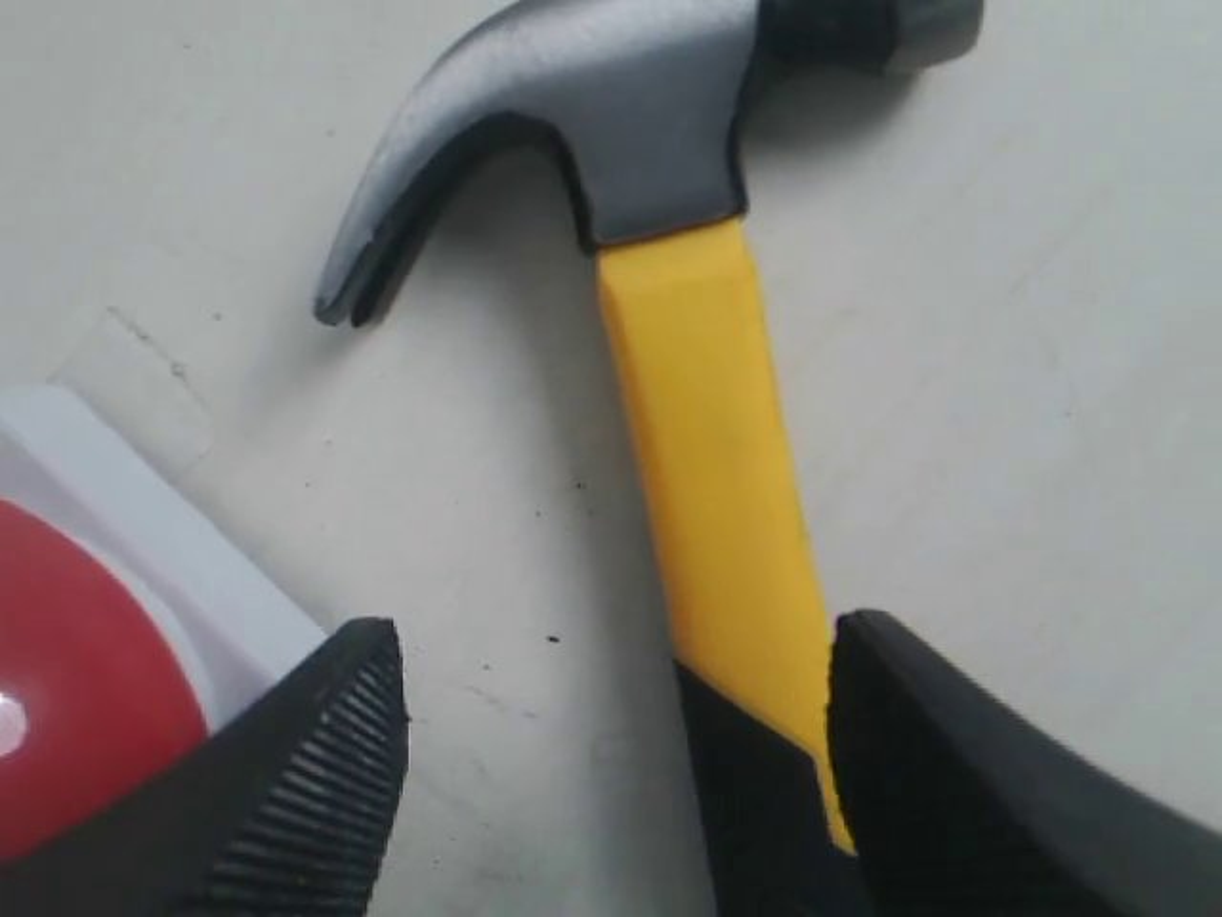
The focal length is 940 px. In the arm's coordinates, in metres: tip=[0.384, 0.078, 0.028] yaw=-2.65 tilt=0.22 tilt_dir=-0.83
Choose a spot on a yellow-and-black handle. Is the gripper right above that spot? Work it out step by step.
Yellow-and-black handle: pixel (690, 442)
Where the gripper would land: (626, 575)
Offset right in the picture ≈ 0.010 m
Offset up in the picture ≈ 0.027 m
Picture right, in the arm's axes = (cos(yaw), sin(yaw)) = (cos(-2.65), sin(-2.65)) = (-0.882, -0.472)
Picture up, in the arm's axes = (-sin(yaw), cos(yaw)) = (0.472, -0.882)
Move = offset right * picture right + offset up * picture up = 0.010 * (-0.882, -0.472) + 0.027 * (0.472, -0.882) = (0.004, -0.029) m
Target = tip + move = (0.384, 0.078) + (0.004, -0.029) = (0.388, 0.049) m
Length of the move = sqrt(0.004^2 + (-0.029)^2) = 0.029 m
Lined up (within 0.02 m)? 0.029 >= 0.02, so no
